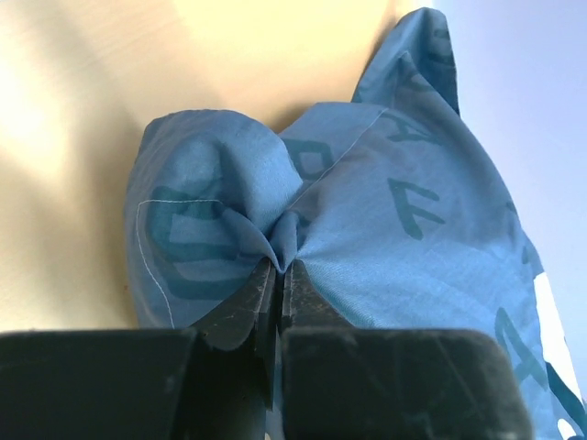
In this image, the depth of the spot at pixel x=548, y=47 is roughly 380 millimetres.
Measured from the camera, the closer of the spot at pixel x=94, y=215 and the spot at pixel x=232, y=242 is the spot at pixel x=232, y=242.
Between the spot at pixel x=241, y=108 and the spot at pixel x=225, y=130, the more distant from the lens is the spot at pixel x=241, y=108.
